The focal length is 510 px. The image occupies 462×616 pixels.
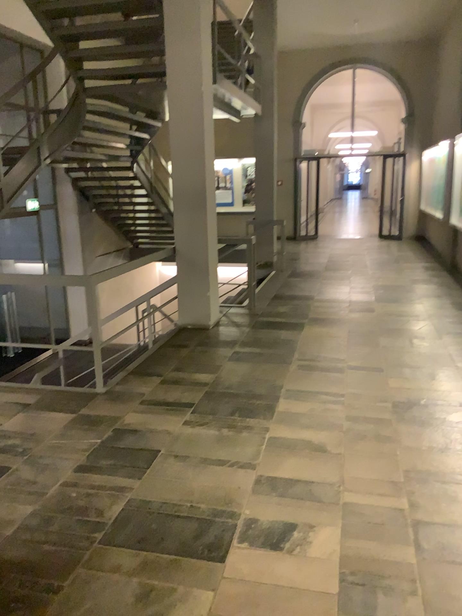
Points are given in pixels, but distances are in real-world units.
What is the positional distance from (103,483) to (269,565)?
1024 millimetres

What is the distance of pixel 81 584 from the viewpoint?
201cm

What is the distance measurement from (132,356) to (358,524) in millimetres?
2762

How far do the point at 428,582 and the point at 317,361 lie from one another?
2.49m

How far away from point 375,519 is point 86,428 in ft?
6.16

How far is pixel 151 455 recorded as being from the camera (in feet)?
9.72

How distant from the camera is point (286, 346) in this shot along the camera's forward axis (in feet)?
15.5

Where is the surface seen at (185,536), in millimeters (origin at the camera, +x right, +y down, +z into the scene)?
(-198, 1040, 2252)

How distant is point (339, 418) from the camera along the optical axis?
133 inches

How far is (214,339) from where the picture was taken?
4.93 metres

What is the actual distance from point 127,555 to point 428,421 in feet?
6.90

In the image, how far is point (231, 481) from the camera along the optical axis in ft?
8.77

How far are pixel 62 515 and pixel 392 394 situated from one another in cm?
240

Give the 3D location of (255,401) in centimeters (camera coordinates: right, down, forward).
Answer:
(18, 73, 367)

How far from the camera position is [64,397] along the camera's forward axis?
379cm

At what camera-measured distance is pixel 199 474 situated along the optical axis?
2.75 metres

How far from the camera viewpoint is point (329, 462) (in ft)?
9.37

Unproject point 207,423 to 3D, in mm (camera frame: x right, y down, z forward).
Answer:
(-152, 805, 3354)
